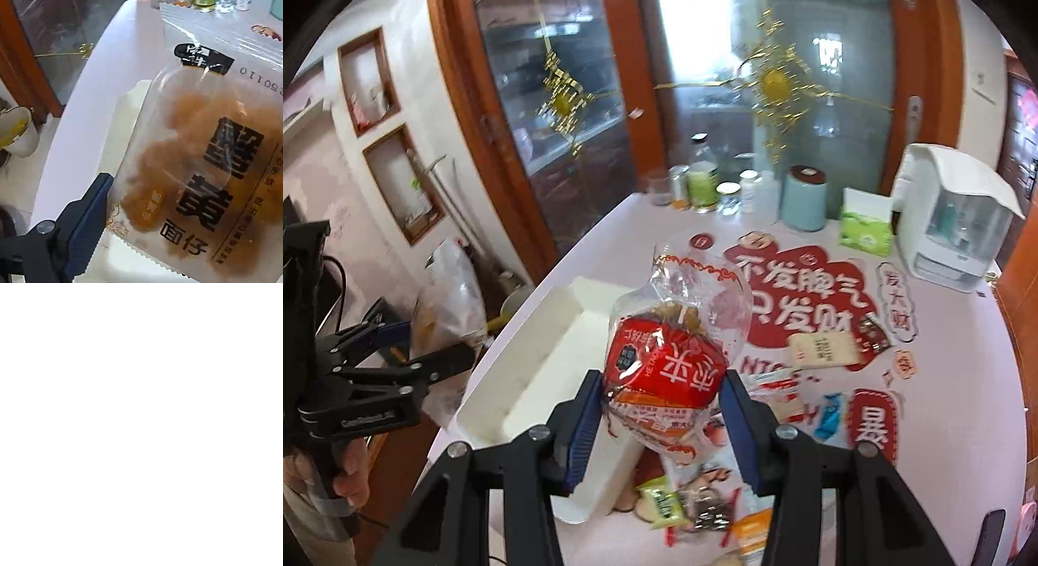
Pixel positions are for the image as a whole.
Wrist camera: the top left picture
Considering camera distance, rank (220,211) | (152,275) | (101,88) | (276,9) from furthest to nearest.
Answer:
(276,9) → (101,88) → (152,275) → (220,211)

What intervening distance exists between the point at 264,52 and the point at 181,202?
6.2 centimetres

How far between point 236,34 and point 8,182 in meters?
1.454

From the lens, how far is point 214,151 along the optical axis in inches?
3.17

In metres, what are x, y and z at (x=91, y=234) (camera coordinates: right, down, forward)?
(-0.020, 0.035, 0.090)

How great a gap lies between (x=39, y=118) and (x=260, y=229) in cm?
146.8

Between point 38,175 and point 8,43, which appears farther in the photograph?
point 38,175

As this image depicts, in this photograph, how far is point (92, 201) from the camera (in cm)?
9.5

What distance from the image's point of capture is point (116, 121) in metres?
0.369

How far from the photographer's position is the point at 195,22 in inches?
3.67

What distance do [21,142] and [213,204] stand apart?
4.395 feet

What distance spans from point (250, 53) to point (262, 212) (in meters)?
0.056

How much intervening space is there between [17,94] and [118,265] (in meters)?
1.185

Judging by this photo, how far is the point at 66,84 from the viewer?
4.008 ft

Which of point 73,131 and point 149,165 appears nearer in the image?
point 149,165

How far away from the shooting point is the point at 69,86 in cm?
123.0

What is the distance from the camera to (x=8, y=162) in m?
1.331

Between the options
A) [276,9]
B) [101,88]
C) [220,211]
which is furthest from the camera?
[276,9]

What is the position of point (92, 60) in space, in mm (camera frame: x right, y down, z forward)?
(-122, -188, 568)

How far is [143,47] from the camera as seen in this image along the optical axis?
1.864ft

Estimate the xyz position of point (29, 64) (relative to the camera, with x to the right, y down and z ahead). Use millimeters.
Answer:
(-569, -350, 1112)

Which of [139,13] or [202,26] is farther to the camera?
[139,13]

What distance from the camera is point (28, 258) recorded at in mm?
67
